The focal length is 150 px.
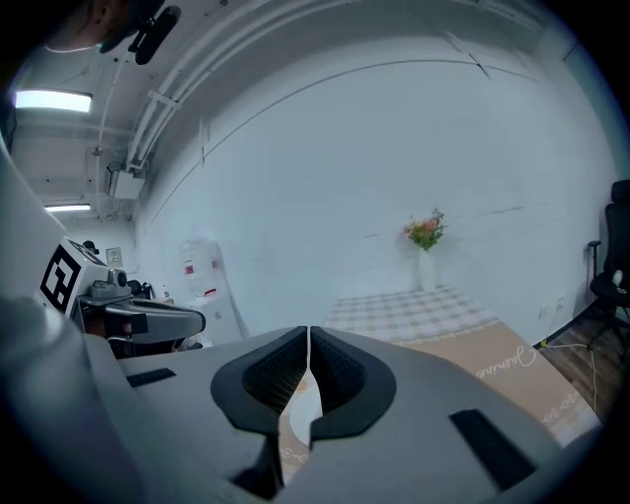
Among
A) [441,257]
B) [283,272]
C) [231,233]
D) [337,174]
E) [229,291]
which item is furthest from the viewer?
[229,291]

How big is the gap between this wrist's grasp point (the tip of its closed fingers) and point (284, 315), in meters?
0.977

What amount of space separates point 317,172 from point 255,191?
18.00 inches

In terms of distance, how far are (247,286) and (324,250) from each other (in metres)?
0.692

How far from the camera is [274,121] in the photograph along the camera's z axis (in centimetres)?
82.4

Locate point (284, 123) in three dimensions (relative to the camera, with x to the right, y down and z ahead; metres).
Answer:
(-0.182, -0.865, 0.796)

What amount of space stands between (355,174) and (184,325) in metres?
0.832

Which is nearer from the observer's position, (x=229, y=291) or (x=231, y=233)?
(x=231, y=233)

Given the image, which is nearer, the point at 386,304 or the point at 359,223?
the point at 386,304

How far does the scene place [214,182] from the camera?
1.113m

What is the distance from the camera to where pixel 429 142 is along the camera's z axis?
0.525 meters

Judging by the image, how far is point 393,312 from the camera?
51.8 centimetres

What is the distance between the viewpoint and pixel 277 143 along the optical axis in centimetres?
83.7

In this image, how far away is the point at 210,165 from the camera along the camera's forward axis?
1.120m

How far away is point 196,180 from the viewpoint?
1.226 metres

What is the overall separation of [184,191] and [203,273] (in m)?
1.116

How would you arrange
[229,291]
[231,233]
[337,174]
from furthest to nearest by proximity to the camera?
[229,291] > [231,233] > [337,174]

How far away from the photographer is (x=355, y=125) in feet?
2.129

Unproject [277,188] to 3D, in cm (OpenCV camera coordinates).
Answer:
(-22.2, -40.7, 87.9)

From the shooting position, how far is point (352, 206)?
0.726 m

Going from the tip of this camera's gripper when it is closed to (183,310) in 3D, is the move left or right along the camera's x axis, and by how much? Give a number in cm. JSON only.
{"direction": "left", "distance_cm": 14.0}

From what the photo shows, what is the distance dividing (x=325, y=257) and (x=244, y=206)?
69.5 cm

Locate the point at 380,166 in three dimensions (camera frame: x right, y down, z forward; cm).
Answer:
(34.1, -43.2, 64.4)

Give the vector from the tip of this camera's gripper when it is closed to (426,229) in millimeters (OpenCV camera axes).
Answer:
(469, -147, 402)

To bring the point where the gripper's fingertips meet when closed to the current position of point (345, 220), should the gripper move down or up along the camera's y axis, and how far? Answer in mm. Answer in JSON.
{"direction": "up", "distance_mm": 225}

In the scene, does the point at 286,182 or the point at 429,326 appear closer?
the point at 429,326

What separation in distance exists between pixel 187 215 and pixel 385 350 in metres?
1.981
